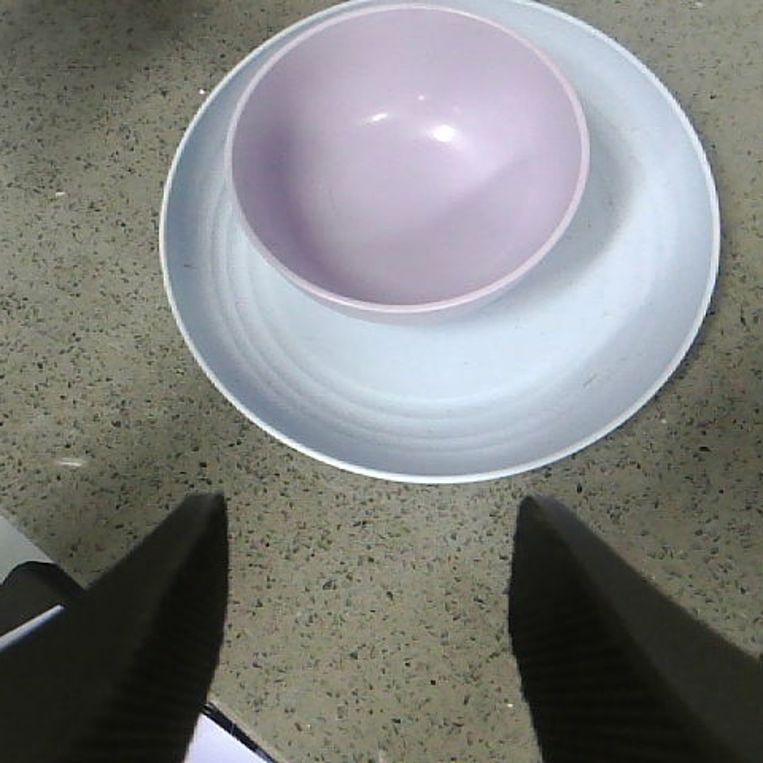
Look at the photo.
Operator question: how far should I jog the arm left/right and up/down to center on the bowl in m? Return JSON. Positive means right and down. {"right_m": 0.018, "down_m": -0.030}
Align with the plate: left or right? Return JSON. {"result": "right"}
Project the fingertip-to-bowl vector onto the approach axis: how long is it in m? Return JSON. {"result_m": 0.258}
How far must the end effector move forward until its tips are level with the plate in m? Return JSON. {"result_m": 0.186}
